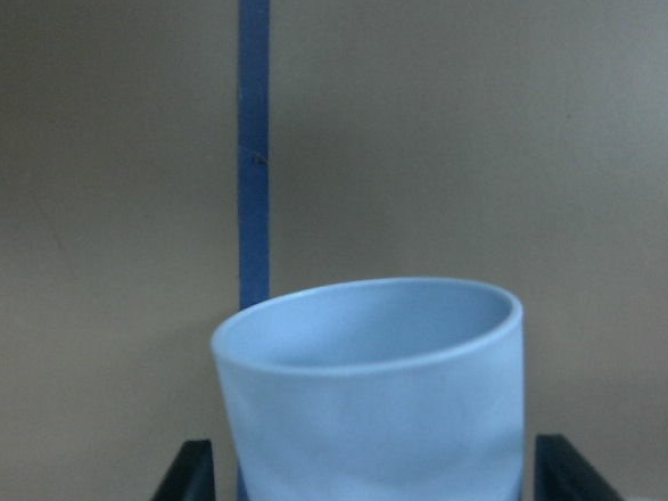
Depth check: is the spot at pixel (97, 267) in front of the pale blue cup at (376, 407) from the camera's point of view? (Y/N) N
Tell me how far it is between the spot at pixel (533, 415) and the pale blue cup at (376, 407). approx. 0.087 metres
is the spot at pixel (659, 272) nearer to camera compared to the spot at pixel (370, 489)
(Y/N) N
Does the spot at pixel (533, 415) lie beyond 0.1 metres of the camera? (Y/N) Y
